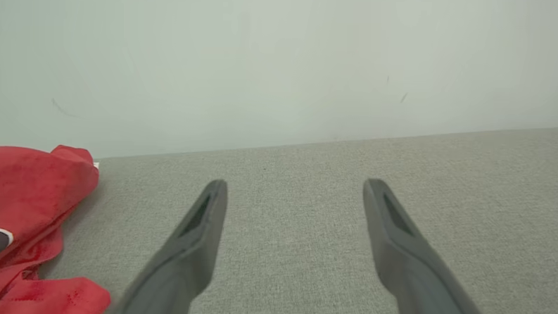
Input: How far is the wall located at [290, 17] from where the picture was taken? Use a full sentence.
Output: The camera sees the wall located at [290, 17] at a depth of 0.513 m.
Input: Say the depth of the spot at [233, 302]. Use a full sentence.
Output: The spot at [233, 302] lies at roughly 0.234 m from the camera.
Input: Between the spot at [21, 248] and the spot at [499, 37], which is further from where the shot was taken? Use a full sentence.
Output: Ranking the spot at [499, 37] and the spot at [21, 248] by depth, the farther comes out as the spot at [499, 37].
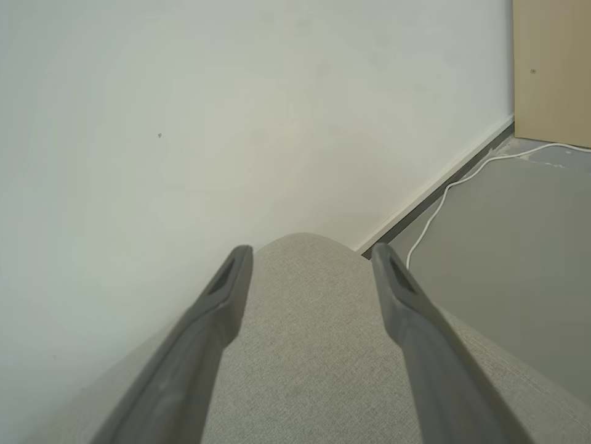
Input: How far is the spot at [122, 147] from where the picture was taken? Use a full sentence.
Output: The camera sees the spot at [122, 147] at a depth of 0.484 m.
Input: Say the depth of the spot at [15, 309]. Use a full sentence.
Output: The spot at [15, 309] lies at roughly 0.493 m from the camera.
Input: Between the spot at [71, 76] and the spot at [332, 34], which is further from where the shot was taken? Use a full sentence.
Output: Ranking the spot at [332, 34] and the spot at [71, 76] by depth, the farther comes out as the spot at [332, 34].
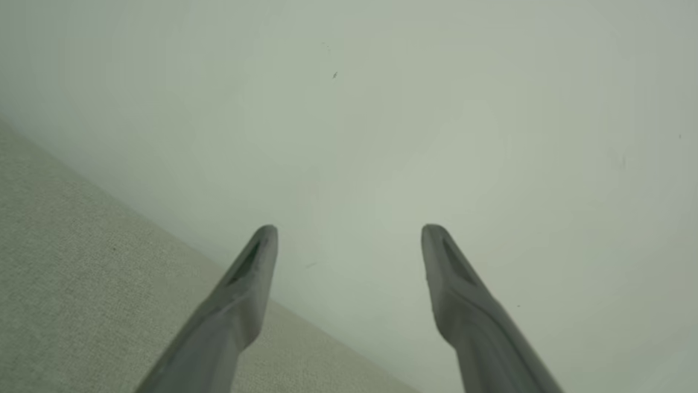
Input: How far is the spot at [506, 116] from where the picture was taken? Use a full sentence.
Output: The camera sees the spot at [506, 116] at a depth of 0.553 m.
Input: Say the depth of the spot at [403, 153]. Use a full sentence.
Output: The spot at [403, 153] lies at roughly 0.542 m from the camera.
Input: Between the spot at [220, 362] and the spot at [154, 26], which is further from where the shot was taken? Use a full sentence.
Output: Ranking the spot at [154, 26] and the spot at [220, 362] by depth, the farther comes out as the spot at [154, 26].
